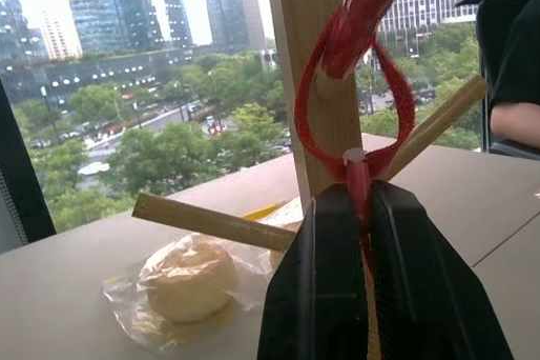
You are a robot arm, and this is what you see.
To fit around the bagged bun at [189, 277], the fingers should spread 6.8 cm.
The scene depth at the bagged bun at [189, 277] is 31.3 cm.
